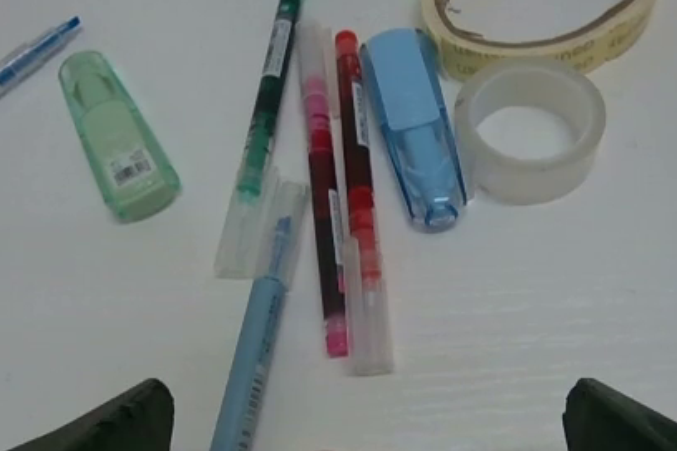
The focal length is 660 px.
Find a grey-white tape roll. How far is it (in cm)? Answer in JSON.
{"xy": [546, 85], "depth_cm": 22.9}
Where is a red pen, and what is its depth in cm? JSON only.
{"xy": [362, 259], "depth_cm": 21.4}
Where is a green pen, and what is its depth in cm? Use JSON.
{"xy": [241, 237], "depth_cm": 22.9}
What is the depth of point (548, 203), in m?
0.224
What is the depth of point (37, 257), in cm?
23.6
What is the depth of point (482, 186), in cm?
22.5
